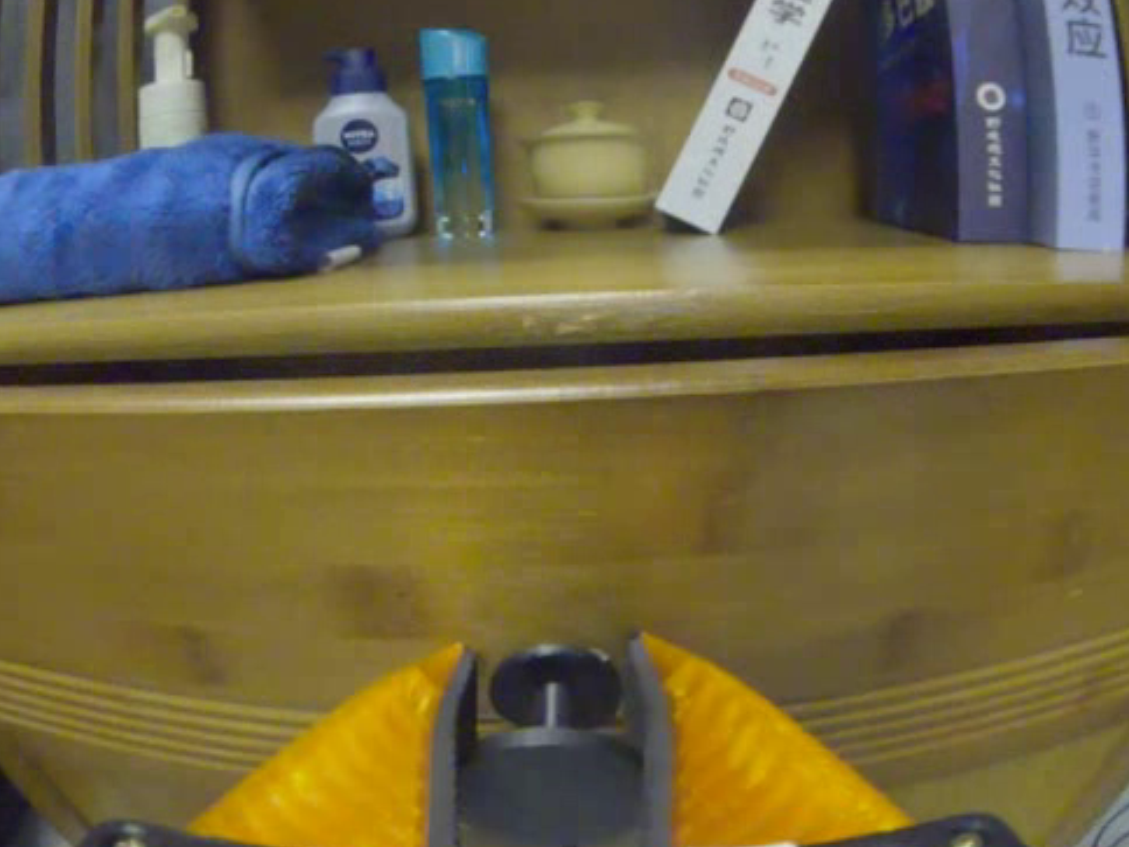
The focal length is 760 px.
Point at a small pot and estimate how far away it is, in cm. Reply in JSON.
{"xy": [588, 157], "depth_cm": 40.9}
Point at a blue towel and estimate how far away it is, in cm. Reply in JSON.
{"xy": [225, 208], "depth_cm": 24.2}
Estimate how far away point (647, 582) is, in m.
0.171
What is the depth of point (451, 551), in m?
0.169
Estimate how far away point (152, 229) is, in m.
0.240
